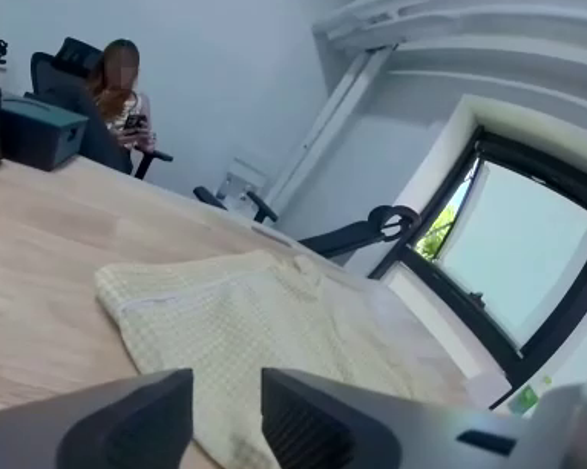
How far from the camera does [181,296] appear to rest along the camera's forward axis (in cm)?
18.7

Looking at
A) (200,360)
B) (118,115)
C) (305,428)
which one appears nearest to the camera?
(305,428)

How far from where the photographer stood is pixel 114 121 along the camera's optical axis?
0.818m

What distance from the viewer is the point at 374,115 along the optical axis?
5.222 feet

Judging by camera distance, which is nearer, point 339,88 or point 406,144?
point 406,144

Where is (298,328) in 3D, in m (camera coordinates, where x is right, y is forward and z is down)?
(0.009, 0.270, 0.113)

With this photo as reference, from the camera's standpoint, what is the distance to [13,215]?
0.368 feet

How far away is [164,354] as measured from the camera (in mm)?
128

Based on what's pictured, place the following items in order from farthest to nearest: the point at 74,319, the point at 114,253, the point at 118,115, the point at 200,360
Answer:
the point at 118,115 → the point at 114,253 → the point at 200,360 → the point at 74,319

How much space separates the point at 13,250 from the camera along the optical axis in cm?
9.3

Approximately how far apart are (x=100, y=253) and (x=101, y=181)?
0.186m

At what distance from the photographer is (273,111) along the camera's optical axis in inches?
68.52

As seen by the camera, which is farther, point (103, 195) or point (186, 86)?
point (186, 86)

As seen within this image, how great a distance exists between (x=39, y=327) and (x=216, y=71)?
6.085ft

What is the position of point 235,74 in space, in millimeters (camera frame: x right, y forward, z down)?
(-357, 1489, -1177)

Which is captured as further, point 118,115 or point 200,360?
point 118,115

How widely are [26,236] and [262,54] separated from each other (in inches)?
76.23

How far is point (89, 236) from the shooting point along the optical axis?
6.56 inches

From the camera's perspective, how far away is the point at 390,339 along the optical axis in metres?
0.428

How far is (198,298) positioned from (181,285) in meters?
0.021

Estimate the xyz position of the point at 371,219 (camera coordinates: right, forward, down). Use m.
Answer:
(0.335, 1.015, -0.064)

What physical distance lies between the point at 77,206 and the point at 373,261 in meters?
1.407

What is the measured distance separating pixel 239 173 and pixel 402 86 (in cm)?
135.5
